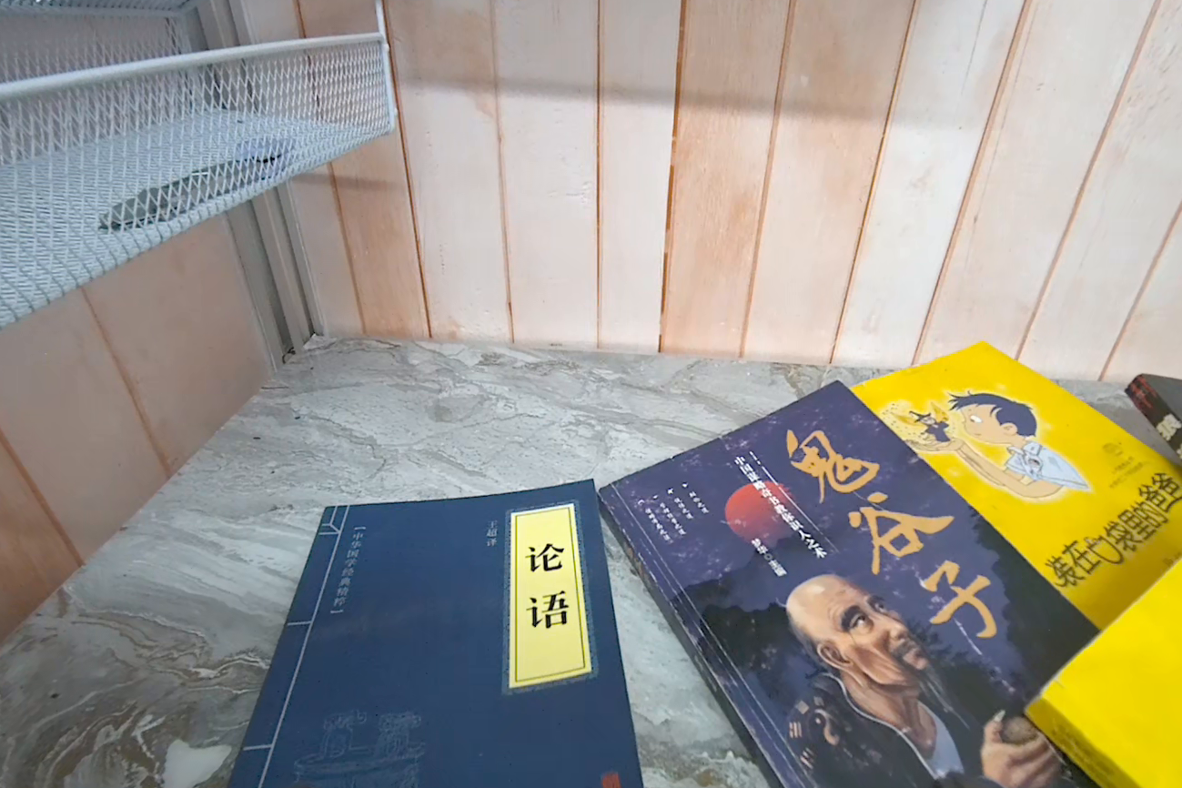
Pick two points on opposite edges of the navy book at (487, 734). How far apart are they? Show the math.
Real size ≈ 12.8 cm
Edge pixels: (232, 774), (629, 713)
Apparent size = √((629 - 232)² + (774 - 713)²) = 402 px
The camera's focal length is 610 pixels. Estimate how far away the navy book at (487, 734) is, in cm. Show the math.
Depth = focal length · real size / apparent size = 610 · 12.8 / 402 = 19.4 cm
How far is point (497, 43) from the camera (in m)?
0.38
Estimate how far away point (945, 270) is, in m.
0.44
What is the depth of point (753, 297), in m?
0.45
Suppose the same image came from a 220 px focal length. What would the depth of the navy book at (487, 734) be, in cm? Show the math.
Depth = focal length · real size / apparent size = 220 · 12.8 / 402 = 7.0 cm
